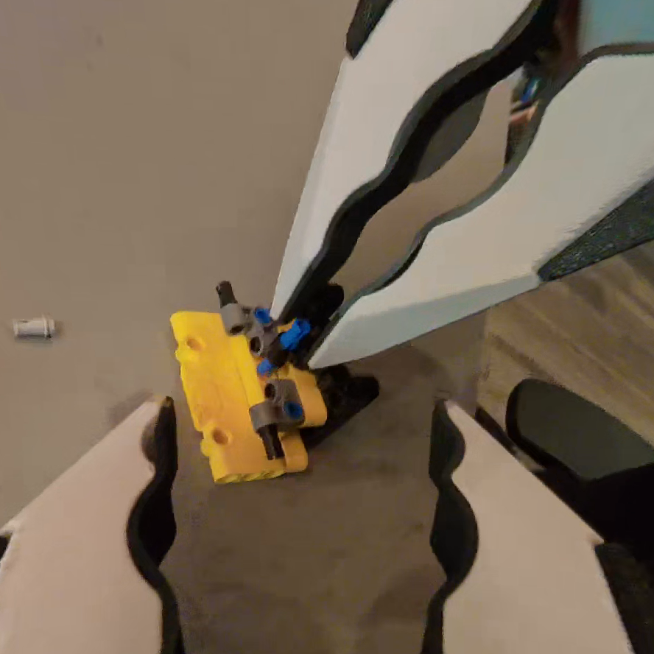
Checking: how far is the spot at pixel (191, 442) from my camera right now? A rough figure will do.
approximately 17 cm
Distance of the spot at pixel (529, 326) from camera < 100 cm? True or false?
false
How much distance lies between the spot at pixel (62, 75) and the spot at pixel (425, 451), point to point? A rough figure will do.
approximately 19 cm
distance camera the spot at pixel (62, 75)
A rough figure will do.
approximately 23 cm
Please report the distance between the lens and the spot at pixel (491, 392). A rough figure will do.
approximately 156 cm
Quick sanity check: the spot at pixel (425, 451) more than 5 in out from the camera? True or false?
true
